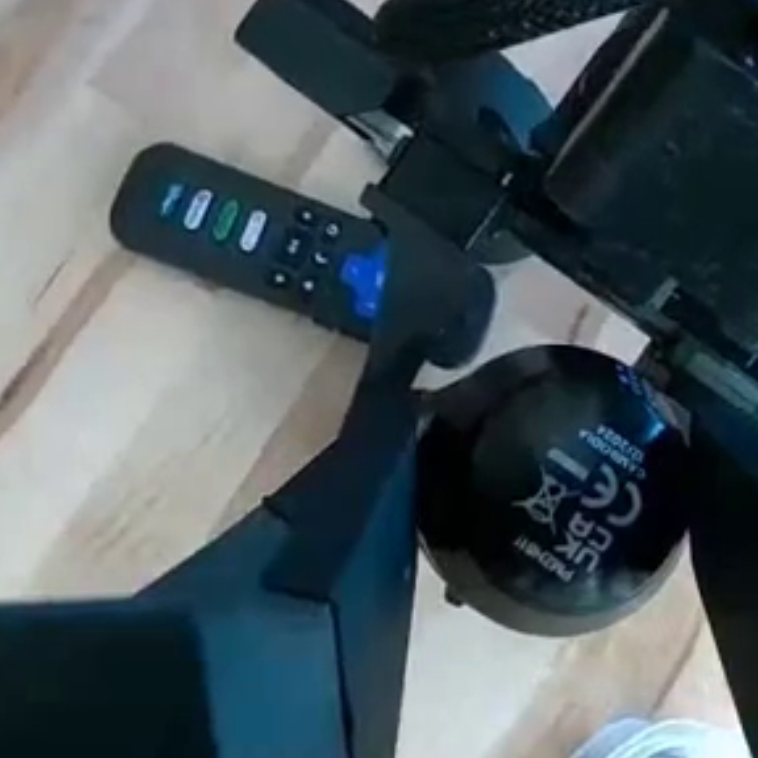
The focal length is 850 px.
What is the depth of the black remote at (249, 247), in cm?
30.1
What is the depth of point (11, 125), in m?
0.30
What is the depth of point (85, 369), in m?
0.29
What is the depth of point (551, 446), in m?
0.10
